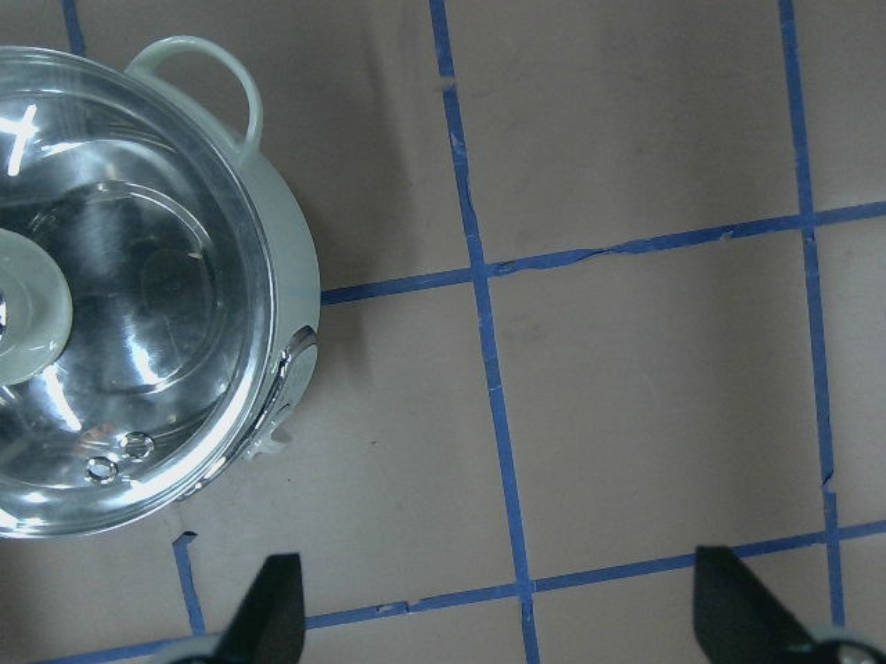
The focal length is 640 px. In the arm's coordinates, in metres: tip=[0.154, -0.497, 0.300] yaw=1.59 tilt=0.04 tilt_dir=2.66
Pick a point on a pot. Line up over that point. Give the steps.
Pot: at (161, 280)
Going straight down, the gripper lands at: (457, 389)
Error right in the picture ~ -0.187 m
Error up in the picture ~ 0.081 m
Picture right, in the arm's axes = (cos(yaw), sin(yaw)) = (cos(1.59), sin(1.59)) = (-0.019, 1.000)
Picture up, in the arm's axes = (-sin(yaw), cos(yaw)) = (-1.000, -0.019)
Move = error right * picture right + error up * picture up = -0.187 * (-0.019, 1.000) + 0.081 * (-1.000, -0.019) = (-0.077, -0.189) m
New position = tip + move = (0.154, -0.497) + (-0.077, -0.189) = (0.077, -0.686) m
Distance to move = sqrt((-0.077)**2 + (-0.189)**2) = 0.204 m
Lined up before the move (within 0.02 m)? 0.204 >= 0.02, so no
